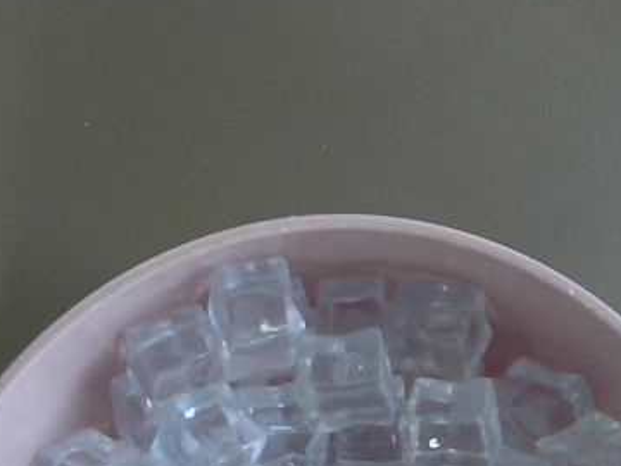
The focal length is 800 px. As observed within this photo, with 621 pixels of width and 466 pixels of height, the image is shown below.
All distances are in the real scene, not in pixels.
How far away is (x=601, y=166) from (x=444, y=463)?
13.0 centimetres

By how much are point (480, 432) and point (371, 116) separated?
4.85 inches

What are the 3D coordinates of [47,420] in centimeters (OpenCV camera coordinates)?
(-7.1, 5.0, 21.8)

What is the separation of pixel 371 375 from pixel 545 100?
0.446 feet

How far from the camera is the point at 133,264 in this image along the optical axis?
0.286m

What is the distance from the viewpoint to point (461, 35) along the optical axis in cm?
29.4

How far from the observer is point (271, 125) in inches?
11.44

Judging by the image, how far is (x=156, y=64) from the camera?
0.291 m

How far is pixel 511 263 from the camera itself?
0.624 ft

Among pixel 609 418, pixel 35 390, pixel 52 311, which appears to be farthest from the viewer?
pixel 52 311

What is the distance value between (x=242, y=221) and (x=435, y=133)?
7.8 cm

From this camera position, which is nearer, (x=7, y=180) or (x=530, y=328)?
(x=530, y=328)

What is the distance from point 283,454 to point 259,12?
6.22 inches

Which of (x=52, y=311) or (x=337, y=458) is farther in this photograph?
(x=52, y=311)

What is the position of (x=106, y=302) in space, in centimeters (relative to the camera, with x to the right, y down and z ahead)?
(-4.8, 1.6, 18.9)

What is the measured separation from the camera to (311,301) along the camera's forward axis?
0.788 feet

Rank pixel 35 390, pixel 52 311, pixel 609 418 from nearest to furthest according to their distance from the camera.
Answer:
pixel 35 390 < pixel 609 418 < pixel 52 311

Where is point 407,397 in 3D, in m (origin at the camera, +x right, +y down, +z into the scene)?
(0.027, 0.045, 0.223)

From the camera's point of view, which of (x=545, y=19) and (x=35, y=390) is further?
(x=545, y=19)

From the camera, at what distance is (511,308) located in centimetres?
21.9

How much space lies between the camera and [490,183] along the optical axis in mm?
291

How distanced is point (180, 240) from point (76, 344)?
92 mm

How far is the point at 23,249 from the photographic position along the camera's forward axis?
0.937ft
